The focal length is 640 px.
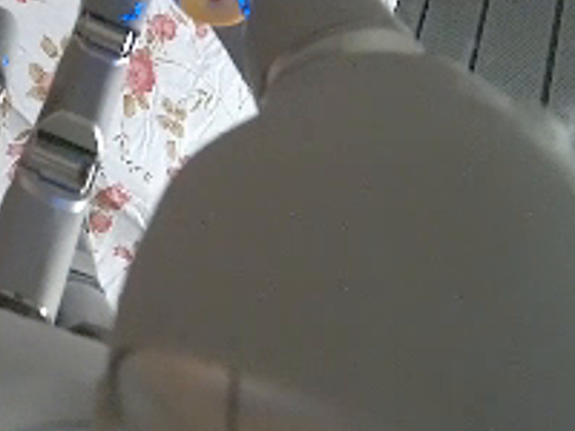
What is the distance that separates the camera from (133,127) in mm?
709

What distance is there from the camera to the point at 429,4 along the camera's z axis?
91.73 inches

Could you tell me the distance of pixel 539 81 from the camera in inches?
74.09

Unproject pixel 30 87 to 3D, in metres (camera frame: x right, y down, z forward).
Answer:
(-0.257, -0.120, 0.608)

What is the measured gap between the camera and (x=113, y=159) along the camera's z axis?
0.687 meters

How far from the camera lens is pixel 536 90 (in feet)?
6.135

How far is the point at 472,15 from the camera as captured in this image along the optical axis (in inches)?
85.60

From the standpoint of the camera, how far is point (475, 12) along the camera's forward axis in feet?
7.136

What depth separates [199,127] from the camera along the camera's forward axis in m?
0.785

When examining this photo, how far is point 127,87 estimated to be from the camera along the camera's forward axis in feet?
2.313
